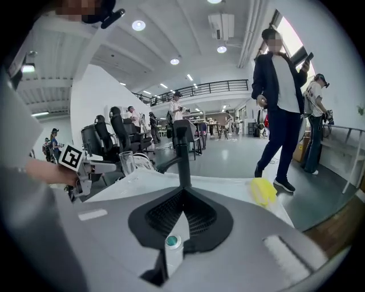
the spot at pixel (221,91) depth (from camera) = 4.83 m
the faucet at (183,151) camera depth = 0.26 m
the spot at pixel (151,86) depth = 6.44 m
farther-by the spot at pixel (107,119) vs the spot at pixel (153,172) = 2.11 m
